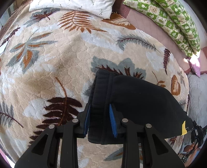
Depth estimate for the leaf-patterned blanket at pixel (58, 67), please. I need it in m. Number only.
0.134
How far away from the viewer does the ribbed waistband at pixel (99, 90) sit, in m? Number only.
0.126
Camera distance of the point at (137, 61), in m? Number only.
0.203
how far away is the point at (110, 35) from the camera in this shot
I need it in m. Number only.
0.203
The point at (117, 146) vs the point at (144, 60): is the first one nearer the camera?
Yes
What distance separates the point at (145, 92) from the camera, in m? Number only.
0.136
